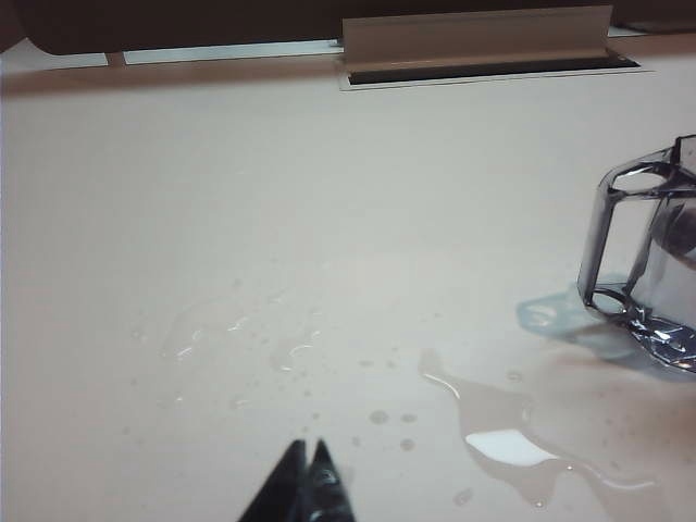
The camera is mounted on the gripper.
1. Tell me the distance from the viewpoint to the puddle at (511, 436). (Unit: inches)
Close to 9 in.
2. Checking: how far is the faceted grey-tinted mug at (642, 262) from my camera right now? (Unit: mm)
Roughly 251 mm from the viewpoint.
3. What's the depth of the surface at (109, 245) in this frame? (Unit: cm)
36 cm.
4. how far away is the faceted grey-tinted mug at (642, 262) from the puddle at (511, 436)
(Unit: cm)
approx 11 cm
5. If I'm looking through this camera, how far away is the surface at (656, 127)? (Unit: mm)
483 mm, roughly.
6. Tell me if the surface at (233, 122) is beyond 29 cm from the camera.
Yes.
